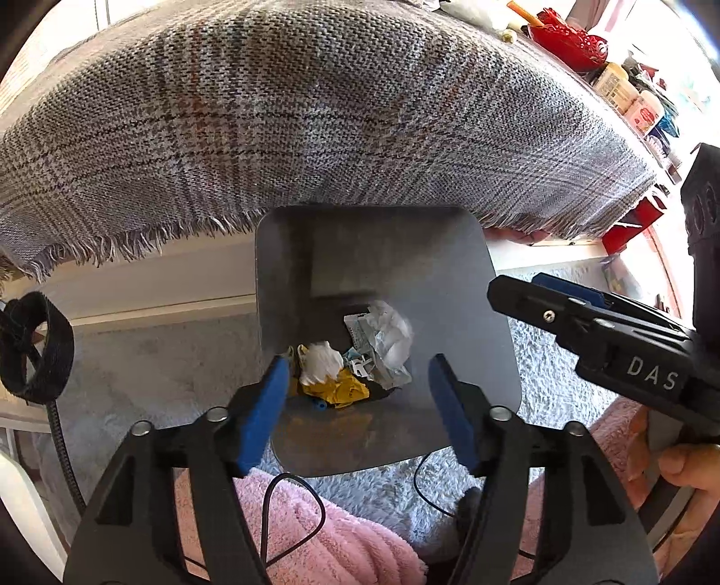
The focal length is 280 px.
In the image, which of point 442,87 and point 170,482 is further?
point 442,87

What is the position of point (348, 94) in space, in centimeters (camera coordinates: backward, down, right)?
(-10.6, -9.1, -0.6)

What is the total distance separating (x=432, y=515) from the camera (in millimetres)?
325

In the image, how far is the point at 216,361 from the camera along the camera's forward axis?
1.179 feet

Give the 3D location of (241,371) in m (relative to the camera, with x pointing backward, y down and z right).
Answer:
(-0.364, 0.119, -0.173)

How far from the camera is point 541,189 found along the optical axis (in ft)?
0.688

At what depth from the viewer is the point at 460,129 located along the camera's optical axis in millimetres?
137

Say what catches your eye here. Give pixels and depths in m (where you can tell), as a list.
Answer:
- dark bin (486, 315)
- plaid cloth (314, 117): 0.116 m
- yellow wrapper (346, 393): 0.171 m
- white paper ball (321, 360): 0.172 m

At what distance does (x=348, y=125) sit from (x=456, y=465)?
0.471 metres

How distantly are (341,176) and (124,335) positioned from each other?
427 millimetres

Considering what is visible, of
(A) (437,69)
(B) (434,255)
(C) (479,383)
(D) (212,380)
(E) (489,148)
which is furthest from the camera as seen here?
(D) (212,380)

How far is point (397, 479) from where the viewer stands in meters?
0.346

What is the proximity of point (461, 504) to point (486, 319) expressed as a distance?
365 millimetres

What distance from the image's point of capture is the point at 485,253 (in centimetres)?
22.6

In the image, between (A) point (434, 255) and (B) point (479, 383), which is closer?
(B) point (479, 383)

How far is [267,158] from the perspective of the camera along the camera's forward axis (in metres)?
0.135

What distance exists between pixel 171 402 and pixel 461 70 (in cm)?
48.8

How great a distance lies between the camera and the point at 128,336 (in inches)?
12.79
